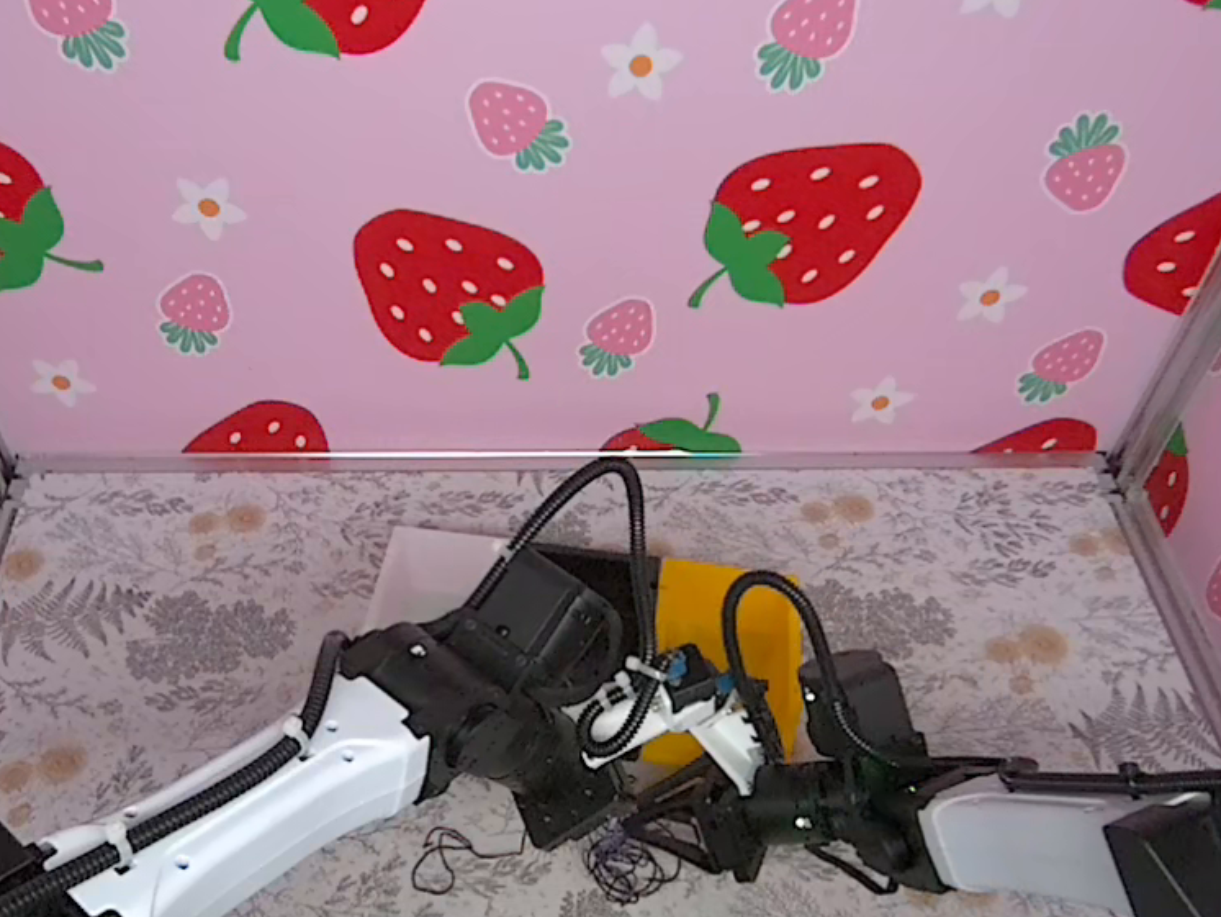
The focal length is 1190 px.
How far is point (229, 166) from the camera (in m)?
1.027
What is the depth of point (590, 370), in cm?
119.7
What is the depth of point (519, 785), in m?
0.707
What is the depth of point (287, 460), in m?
1.267
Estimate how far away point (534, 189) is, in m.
1.037
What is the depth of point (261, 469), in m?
1.243
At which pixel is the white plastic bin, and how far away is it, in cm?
(423, 572), 109.4 cm
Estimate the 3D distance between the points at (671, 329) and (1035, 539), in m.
0.414
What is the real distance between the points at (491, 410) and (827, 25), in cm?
47.0
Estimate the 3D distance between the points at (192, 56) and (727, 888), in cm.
78.2
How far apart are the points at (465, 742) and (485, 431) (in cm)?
68.7
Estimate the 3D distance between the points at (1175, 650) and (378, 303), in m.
0.807
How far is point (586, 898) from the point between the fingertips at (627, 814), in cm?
8.2
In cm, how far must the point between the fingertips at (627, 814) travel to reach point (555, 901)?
9.6
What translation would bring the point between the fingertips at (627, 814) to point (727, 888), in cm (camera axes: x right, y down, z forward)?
8.3, 6.5, 3.7
